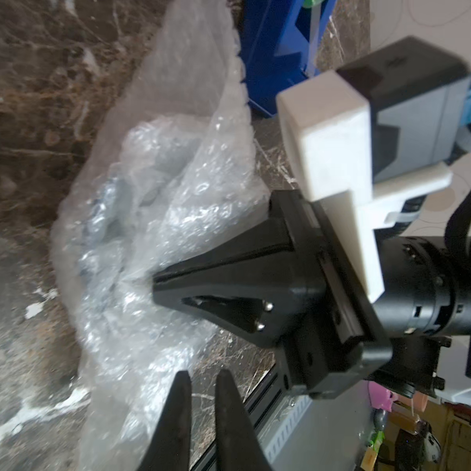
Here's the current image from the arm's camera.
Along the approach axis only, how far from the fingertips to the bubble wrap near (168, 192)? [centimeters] ~5.2 centimeters.
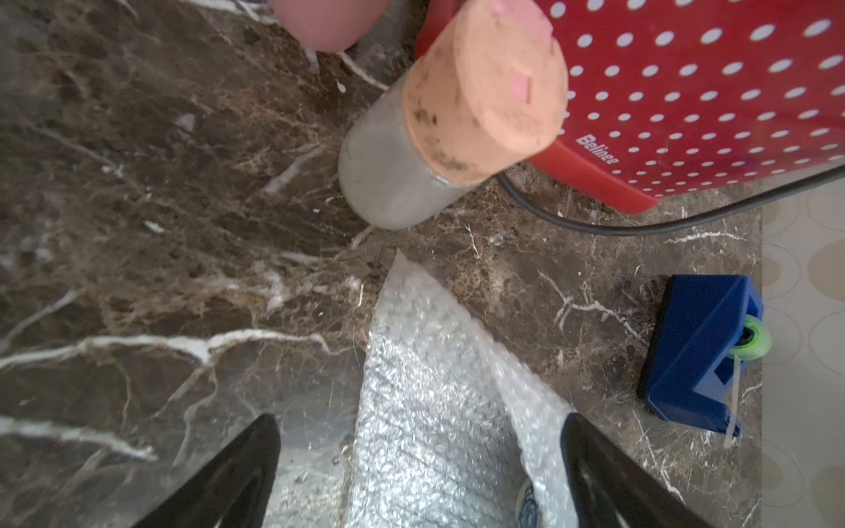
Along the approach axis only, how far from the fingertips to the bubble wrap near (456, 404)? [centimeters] ~8.2 centimeters.
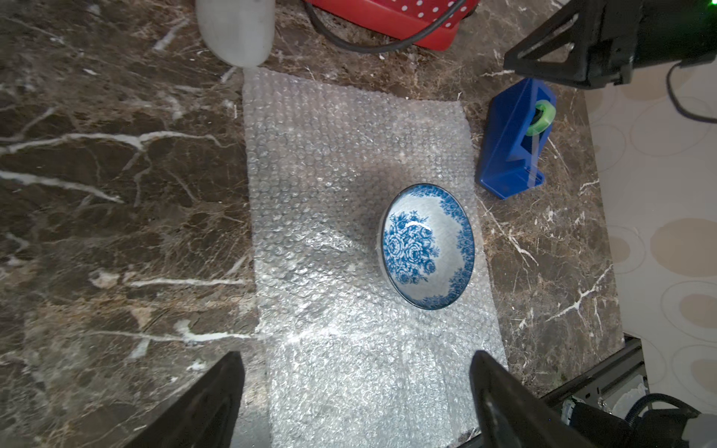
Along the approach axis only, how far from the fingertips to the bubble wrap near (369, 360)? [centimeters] ~11.4 centimeters.
